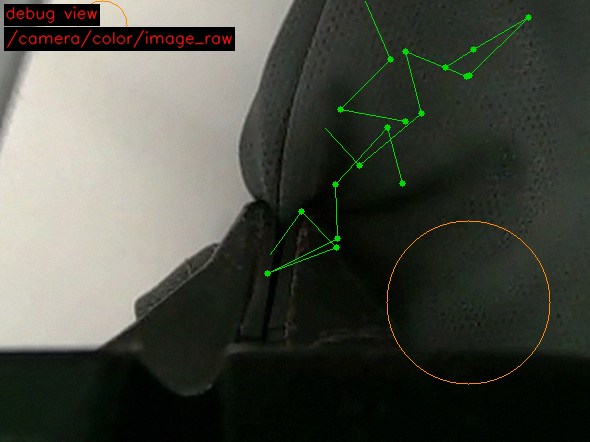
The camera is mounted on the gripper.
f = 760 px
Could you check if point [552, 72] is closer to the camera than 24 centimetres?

Yes.

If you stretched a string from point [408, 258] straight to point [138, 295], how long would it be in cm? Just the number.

9.3

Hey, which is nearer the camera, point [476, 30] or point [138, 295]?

point [476, 30]

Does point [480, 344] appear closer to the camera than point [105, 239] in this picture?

Yes.

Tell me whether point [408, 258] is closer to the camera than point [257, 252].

No.

